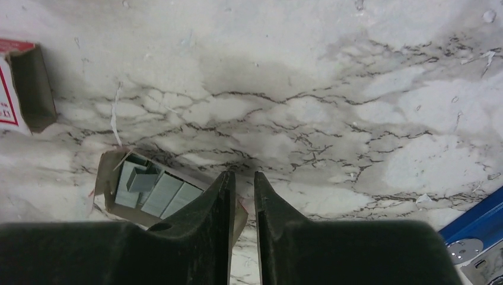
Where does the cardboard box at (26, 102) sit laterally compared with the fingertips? left by 3.7 in
